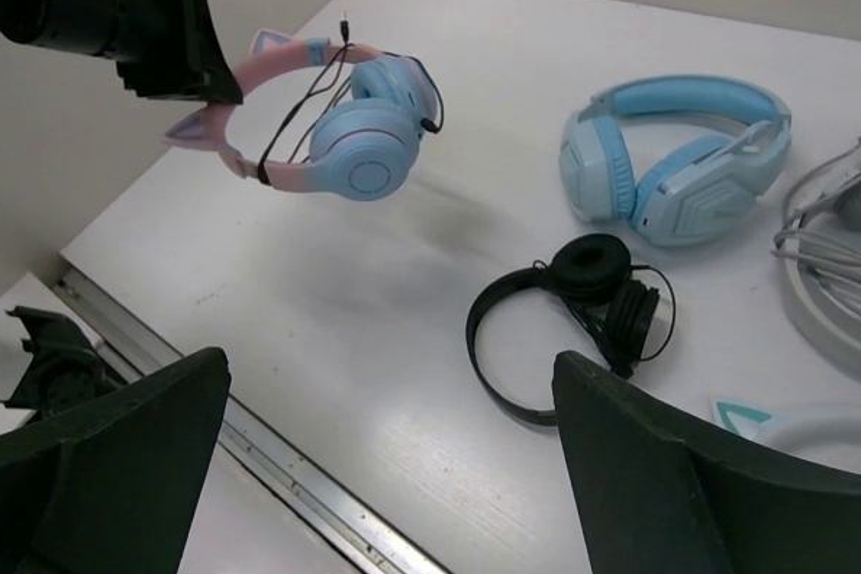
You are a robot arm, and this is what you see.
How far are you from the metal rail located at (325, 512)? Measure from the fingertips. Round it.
38 cm
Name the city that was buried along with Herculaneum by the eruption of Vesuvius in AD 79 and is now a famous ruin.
The city was Pompeii.
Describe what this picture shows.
Several pairs of headphones are on a white surface, while a black robotic arm at the upper left holds up a pink and blue pair with cat ears.
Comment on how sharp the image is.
The image is slightly soft and grainy, but the main objects are easy to make out.
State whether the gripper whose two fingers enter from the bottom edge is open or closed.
It is open.
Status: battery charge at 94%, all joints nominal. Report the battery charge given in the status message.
94%
